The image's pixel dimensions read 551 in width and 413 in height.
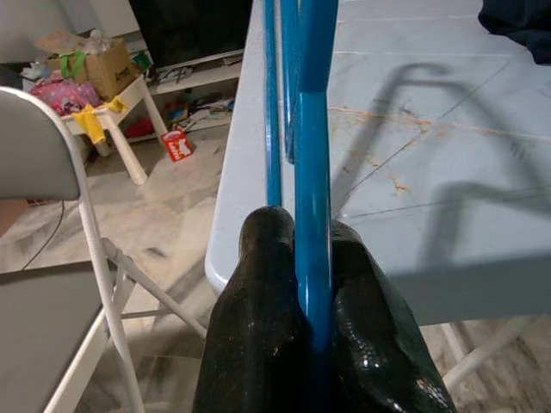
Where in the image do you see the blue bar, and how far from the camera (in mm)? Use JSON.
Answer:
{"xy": [312, 173], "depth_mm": 69}

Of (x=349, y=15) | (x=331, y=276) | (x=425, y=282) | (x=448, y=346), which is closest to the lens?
(x=331, y=276)

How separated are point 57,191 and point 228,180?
1.580 feet

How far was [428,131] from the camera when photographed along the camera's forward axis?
0.659 feet

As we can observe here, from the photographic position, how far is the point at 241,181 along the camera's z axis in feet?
0.600

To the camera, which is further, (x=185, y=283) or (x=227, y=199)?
(x=185, y=283)

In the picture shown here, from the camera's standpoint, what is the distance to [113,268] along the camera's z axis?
62.5 cm

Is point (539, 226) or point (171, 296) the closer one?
point (539, 226)

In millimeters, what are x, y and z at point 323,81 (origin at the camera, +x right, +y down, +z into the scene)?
(9, -26, 72)

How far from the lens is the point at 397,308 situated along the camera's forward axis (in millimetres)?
62

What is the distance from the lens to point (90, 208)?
21.73 inches

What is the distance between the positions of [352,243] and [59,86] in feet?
5.818

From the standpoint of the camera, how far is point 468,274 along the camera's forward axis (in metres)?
0.134

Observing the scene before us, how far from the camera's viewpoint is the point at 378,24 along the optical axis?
14.52 inches

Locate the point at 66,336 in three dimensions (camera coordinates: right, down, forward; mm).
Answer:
(-329, 202, 536)

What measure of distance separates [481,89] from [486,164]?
3.30 inches

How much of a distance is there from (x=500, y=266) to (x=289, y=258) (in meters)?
0.104

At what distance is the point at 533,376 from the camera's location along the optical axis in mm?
734
